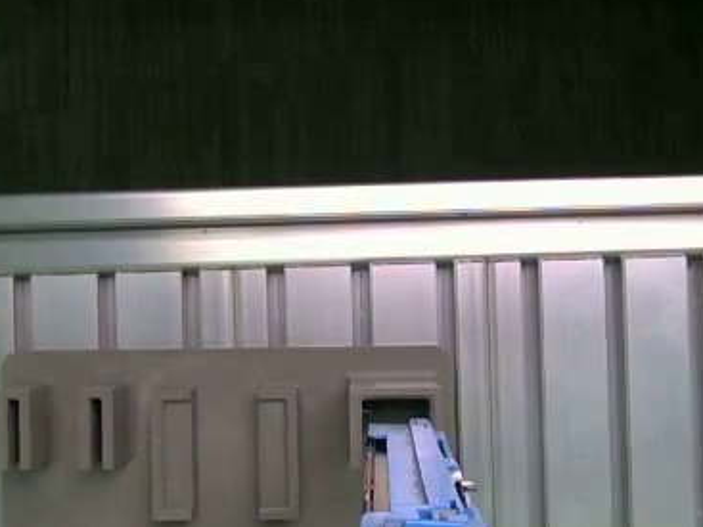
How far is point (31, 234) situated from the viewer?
1.177ft

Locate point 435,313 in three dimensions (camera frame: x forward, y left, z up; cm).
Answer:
(35.5, -4.0, -2.4)

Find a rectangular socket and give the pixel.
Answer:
(395,411)

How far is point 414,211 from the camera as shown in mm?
357

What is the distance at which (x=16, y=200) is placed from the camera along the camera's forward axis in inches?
14.12

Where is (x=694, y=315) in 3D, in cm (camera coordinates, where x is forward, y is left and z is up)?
(35.4, -16.4, -2.5)

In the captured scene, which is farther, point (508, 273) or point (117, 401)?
point (508, 273)

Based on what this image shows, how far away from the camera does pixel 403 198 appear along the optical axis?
35.8cm

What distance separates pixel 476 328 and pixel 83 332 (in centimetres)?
18.4

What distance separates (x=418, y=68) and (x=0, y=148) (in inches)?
26.04

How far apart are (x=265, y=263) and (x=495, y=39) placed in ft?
3.114

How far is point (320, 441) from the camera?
34.4 centimetres

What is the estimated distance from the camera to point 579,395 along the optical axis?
35.3 cm

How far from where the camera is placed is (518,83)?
1.194 metres

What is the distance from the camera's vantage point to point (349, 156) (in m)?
1.189

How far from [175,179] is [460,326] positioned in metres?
0.910

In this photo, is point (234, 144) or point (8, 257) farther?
point (234, 144)

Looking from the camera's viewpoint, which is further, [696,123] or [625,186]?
[696,123]
